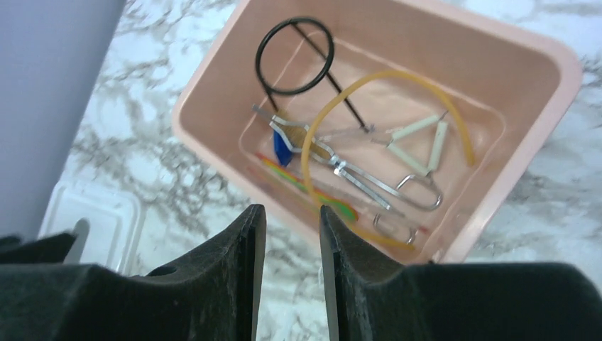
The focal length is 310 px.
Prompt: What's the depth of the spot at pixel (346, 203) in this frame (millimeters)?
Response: 369 millimeters

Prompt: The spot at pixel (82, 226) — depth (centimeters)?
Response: 51.2 centimeters

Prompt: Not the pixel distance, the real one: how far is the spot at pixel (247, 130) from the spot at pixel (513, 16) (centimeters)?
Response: 34.4 centimeters

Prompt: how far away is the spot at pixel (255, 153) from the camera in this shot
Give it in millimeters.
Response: 404 millimeters

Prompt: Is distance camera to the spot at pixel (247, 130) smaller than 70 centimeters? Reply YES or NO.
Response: YES

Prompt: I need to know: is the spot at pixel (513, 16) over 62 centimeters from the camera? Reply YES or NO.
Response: NO

